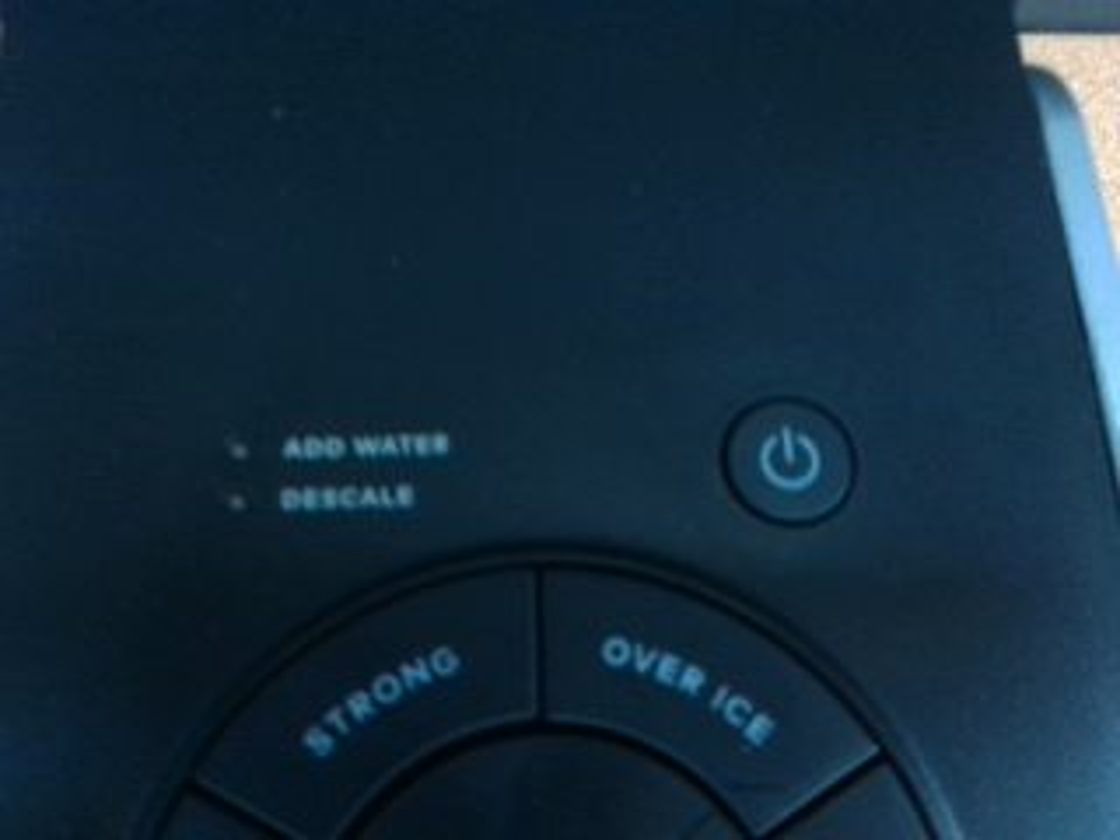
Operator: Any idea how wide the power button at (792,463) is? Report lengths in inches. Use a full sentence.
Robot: The physical width of the power button at (792,463) comes out to 0.4 inches.
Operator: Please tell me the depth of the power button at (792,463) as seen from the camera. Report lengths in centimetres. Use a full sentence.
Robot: The power button at (792,463) has a depth from the camera of 9.9 centimetres.
